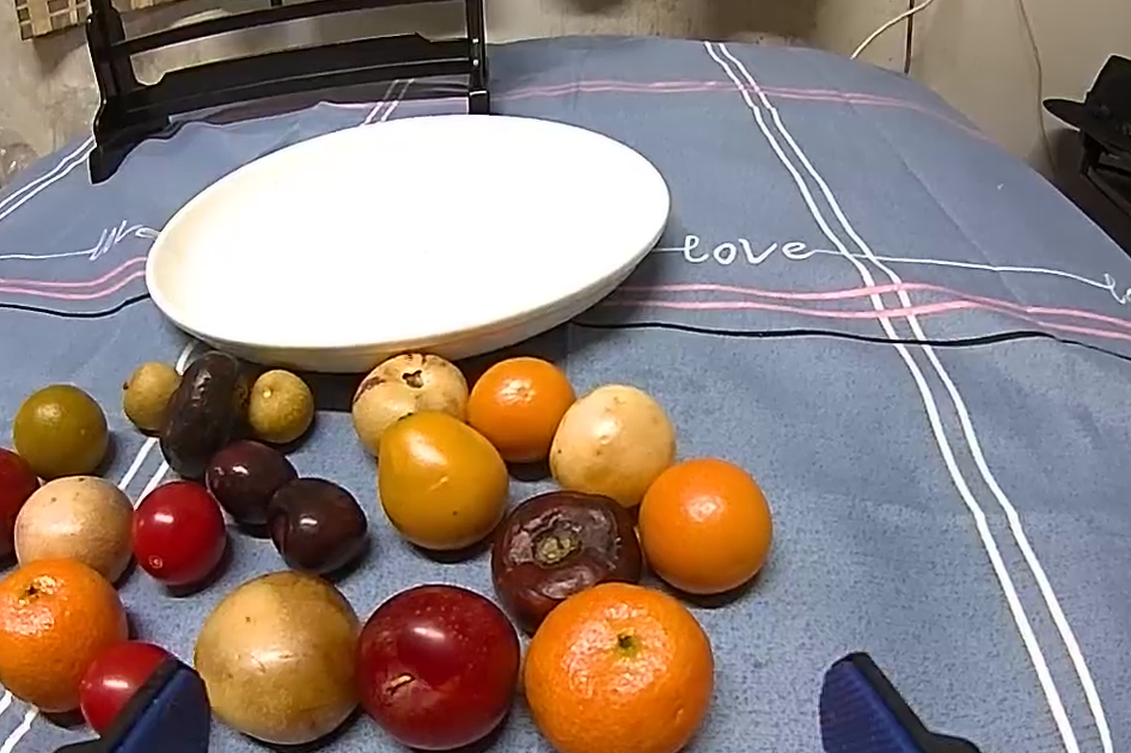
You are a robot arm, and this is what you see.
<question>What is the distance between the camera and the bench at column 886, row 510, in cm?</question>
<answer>It's about 22.1 cm away.</answer>
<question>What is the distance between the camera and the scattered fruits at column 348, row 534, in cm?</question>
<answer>It's about 21.0 cm away.</answer>
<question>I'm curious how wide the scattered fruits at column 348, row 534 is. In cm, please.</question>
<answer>Roughly 2.7 cm.</answer>
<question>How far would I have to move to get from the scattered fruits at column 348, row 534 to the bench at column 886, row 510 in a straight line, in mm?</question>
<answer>It comes to 172 mm.</answer>
